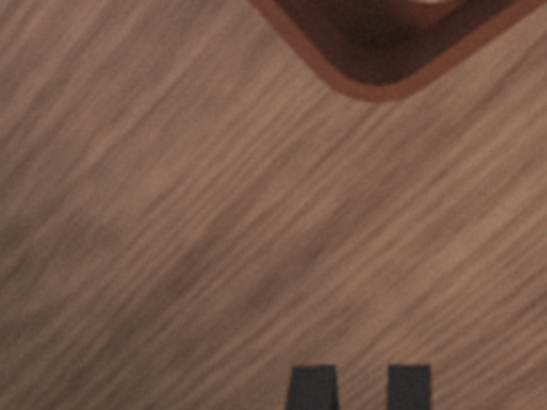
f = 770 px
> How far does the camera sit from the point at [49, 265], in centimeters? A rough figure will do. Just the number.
46
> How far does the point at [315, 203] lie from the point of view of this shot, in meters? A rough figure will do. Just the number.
0.41
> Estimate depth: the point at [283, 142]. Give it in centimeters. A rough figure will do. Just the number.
39
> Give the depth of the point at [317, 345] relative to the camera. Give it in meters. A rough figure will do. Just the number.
0.47
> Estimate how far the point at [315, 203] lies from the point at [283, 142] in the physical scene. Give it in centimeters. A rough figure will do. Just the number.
4
